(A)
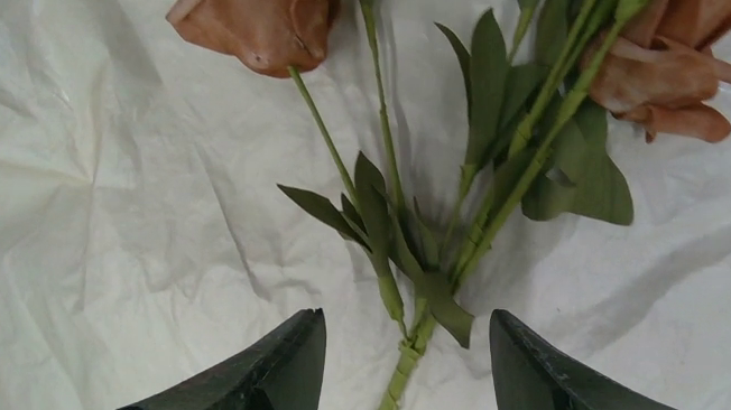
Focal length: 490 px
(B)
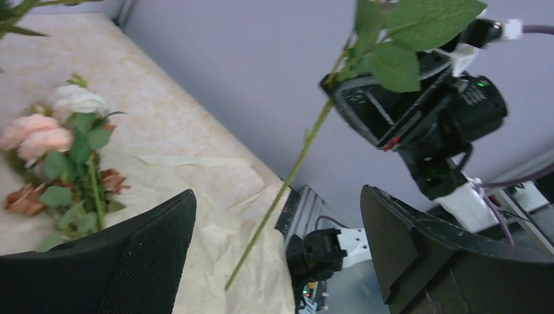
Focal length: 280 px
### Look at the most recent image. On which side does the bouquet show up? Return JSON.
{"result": "left"}

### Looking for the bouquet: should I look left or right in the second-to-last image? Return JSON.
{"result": "right"}

